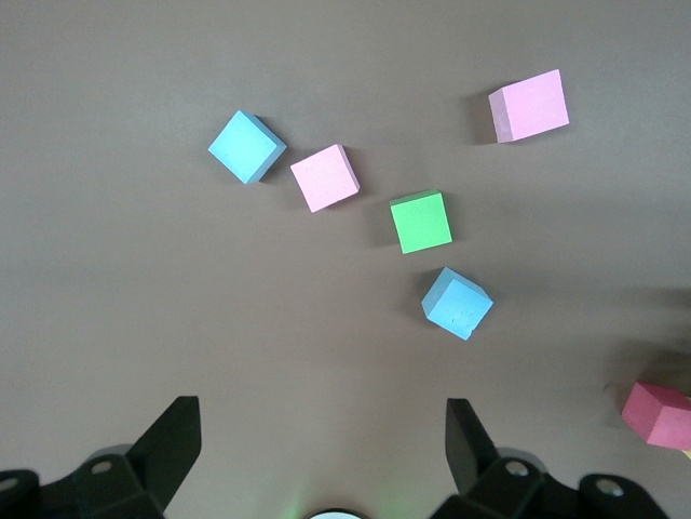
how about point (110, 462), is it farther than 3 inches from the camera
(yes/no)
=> Yes.
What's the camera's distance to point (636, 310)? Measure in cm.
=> Its depth is about 57 centimeters.
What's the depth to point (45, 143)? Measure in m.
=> It's roughly 0.56 meters from the lens.
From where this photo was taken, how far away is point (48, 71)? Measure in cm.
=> About 54 centimeters.
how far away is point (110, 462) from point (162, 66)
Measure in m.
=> About 0.54 meters apart.
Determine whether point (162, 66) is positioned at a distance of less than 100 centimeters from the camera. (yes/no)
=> Yes.
